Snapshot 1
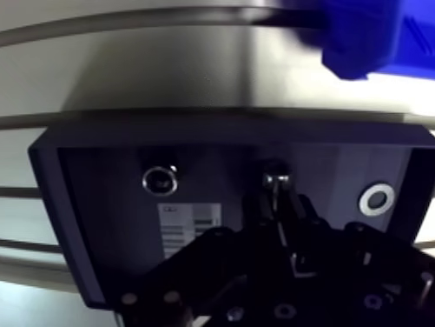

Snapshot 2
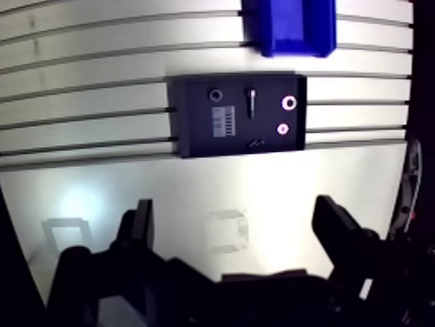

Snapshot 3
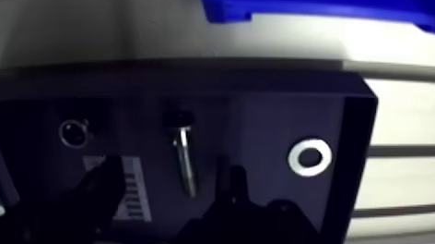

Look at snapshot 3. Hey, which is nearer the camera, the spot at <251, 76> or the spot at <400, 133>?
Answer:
The spot at <251, 76>.
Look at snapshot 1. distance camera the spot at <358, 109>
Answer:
Around 6.5 inches.
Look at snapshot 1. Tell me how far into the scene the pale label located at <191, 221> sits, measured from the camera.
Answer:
Around 7.6 inches.
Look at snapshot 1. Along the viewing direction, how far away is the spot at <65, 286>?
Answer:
Around 8.8 inches.
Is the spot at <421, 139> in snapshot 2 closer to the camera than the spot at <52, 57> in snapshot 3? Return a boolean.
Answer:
False
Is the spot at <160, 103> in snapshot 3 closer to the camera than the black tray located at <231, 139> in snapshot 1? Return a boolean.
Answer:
False
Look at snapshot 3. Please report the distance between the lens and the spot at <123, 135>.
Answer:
Around 7.4 inches.
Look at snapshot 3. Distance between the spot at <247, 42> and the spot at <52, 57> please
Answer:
Around 4.1 inches.
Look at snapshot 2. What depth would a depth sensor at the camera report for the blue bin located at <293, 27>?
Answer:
Around 19.7 inches.
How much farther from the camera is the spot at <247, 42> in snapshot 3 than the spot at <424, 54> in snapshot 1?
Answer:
1.7 inches.
